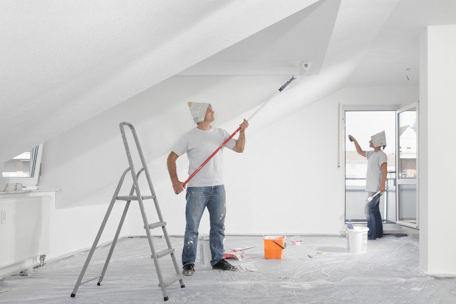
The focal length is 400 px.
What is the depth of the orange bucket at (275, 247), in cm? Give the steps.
Edge pixels: (274, 236), (274, 259)
Physical size: about 22.1 cm
Size in pixels = 259 - 236 = 23 px
Distance = focal length * physical size / size in pixels = 400 * 22.1 / 23 = 384.3 cm
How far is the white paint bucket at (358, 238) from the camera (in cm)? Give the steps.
Edge pixels: (357, 226), (357, 253)
Physical size: about 27.8 cm
Size in pixels = 253 - 226 = 27 px
Distance = focal length * physical size / size in pixels = 400 * 27.8 / 27 = 411.9 cm
